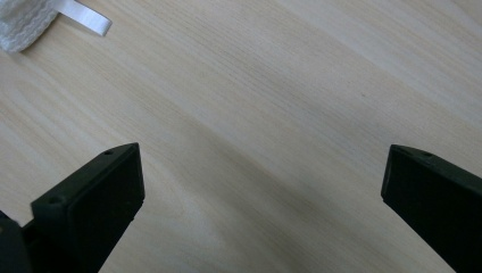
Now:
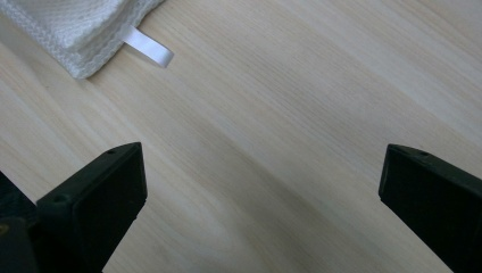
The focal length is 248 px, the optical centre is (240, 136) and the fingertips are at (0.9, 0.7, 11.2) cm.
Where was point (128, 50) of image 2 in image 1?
[64, 21]
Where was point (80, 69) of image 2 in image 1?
[10, 41]
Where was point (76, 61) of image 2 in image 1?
[4, 32]
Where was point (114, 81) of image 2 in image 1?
[51, 53]
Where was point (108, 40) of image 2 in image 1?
[39, 9]
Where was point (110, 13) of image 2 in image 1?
out of view
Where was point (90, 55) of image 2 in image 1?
[19, 25]
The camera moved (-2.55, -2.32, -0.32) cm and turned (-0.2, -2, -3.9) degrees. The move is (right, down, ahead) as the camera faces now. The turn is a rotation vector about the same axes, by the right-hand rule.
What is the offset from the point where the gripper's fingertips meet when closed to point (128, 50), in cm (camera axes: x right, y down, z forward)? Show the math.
Same point in image 1: (64, 21)
Lens distortion: small
Corrected for the turn = (64, 21) rotated by (0.2, 2, 3.9) degrees = (84, 11)
Parallax in x = 84 − 128 = -44 px
Pixels from centre = 84 − 240 = -156 px
Depth = (focal length × move right − pixels from centre × move ahead) ÷ parallax = (248 × (-2.55) − (-156) × (-0.32)) ÷ (-44) = (-632.4 − 49.92) ÷ (-44) = -682.32 ÷ (-44) = 15.5 cm
Right of the camera = (x − centre x) × depth ÷ focal length = (128 − 240) × 15.5 ÷ 248 = -7.0 cm
Down from the camera = (y − centre y) × depth ÷ focal length = (50 − 136) × 15.5 ÷ 248 = -5.4 cm
Offset = (right, down, depth) − fingertips = (-7.0, -5.4, 15.5) − (0.9, 0.7, 11.2) = (-7.9, -6.1, 4.3) cm
Would closing now pinch that exact spot? no
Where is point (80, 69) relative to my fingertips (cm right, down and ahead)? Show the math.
Same point in image 1: (10, 41)
Lens distortion: small
Corrected for the turn = (10, 41) rotated by (0.2, 2, 3.9) degrees = (32, 28)
Parallax in x = 32 − 80 = -48 px
Pixels from centre = 32 − 240 = -208 px
Depth = (focal length × move right − pixels from centre × move ahead) ÷ parallax = (248 × (-2.55) − (-208) × (-0.32)) ÷ (-48) = (-632.4 − 66.56) ÷ (-48) = -698.96 ÷ (-48) = 14.6 cm
Right of the camera = (x − centre x) × depth ÷ focal length = (80 − 240) × 14.6 ÷ 248 = -9.4 cm
Down from the camera = (y − centre y) × depth ÷ focal length = (69 − 136) × 14.6 ÷ 248 = -3.9 cm
Offset = (right, down, depth) − fingertips = (-9.4, -3.9, 14.6) − (0.9, 0.7, 11.2) = (-10.3, -4.6, 3.4) cm
Would closing now pinch that exact spot? no
